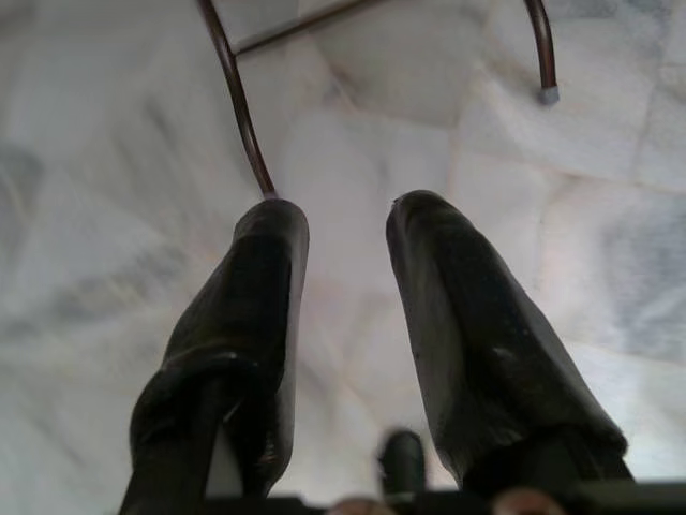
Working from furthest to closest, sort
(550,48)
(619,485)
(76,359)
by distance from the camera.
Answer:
(76,359), (550,48), (619,485)

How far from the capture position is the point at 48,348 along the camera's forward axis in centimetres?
78.4

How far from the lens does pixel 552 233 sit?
2.160 feet

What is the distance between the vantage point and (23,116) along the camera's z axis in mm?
847

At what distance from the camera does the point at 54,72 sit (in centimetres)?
84.8

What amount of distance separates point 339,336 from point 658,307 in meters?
0.466

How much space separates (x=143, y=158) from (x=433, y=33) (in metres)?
0.570

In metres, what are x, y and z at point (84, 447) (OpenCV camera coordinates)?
(-0.461, 0.347, 0.757)

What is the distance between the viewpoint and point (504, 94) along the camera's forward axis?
69.9cm

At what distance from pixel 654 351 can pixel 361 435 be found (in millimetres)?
437

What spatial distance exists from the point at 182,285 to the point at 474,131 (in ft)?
1.793

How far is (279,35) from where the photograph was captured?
0.678 metres

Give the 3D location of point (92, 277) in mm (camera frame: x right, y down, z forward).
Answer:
(-460, 48, 784)

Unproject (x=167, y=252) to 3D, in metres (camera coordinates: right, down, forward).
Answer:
(-0.312, 0.003, 0.759)

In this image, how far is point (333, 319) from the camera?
0.680 meters

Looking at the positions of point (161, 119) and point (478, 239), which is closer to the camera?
point (478, 239)

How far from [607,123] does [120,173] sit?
0.838 metres

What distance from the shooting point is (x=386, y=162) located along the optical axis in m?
0.716

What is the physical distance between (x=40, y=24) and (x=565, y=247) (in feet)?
3.481

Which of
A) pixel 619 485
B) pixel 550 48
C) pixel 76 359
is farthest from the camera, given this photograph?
pixel 76 359

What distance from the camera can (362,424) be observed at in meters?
0.650

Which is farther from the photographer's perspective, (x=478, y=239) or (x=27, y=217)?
(x=27, y=217)

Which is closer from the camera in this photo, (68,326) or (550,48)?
(550,48)
